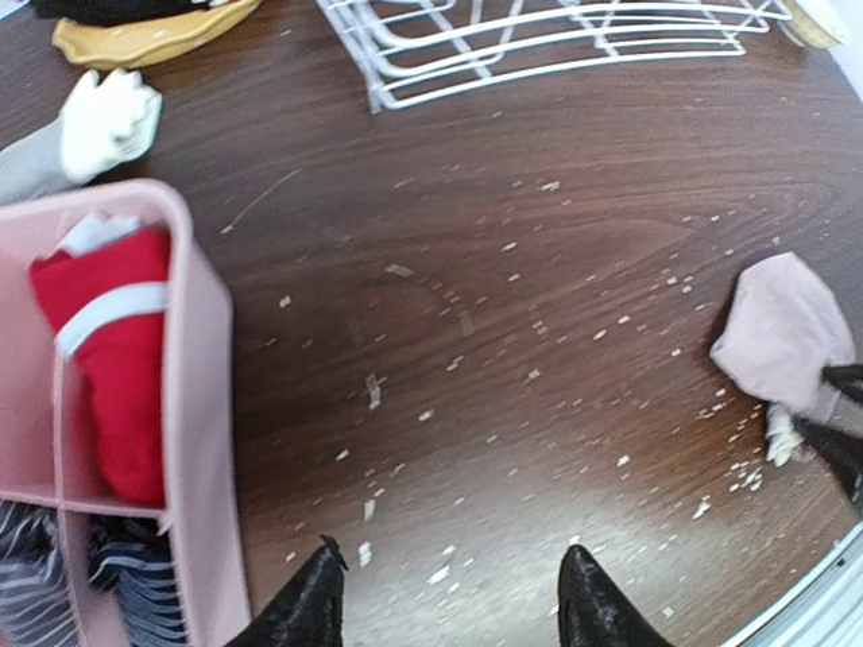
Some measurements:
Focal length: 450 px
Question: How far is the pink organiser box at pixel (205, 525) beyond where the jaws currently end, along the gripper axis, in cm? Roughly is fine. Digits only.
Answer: 3

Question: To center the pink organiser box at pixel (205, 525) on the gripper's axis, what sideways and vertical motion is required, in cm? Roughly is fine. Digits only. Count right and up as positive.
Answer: [-9, -3]

